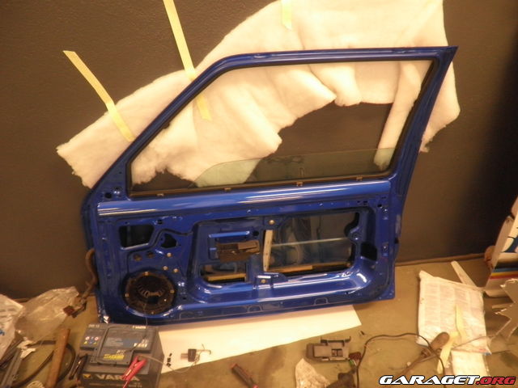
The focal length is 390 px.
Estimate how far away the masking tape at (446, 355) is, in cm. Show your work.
Endpoints: (452, 333), (440, 374)
True size: about 16.6 cm
Size in the image = sqrt((452 - 440)^2 + (374 - 333)^2) = 43 px
Distance from the camera = focal length * true size / size in the image = 390 * 16.6 / 43 = 150.6 cm
